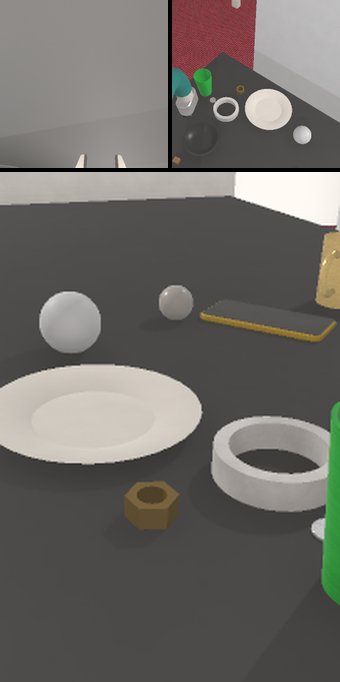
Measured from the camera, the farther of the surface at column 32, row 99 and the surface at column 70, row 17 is the surface at column 32, row 99.
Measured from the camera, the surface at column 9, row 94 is 101 millimeters away.
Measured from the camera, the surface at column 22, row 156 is 148 millimeters away.
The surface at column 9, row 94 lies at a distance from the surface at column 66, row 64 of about 42 millimeters.
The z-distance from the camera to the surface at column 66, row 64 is 85 millimeters.
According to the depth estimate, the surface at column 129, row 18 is 70 millimeters from the camera.
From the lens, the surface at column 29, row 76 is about 91 millimeters away.
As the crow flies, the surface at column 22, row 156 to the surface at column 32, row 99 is 77 millimeters.
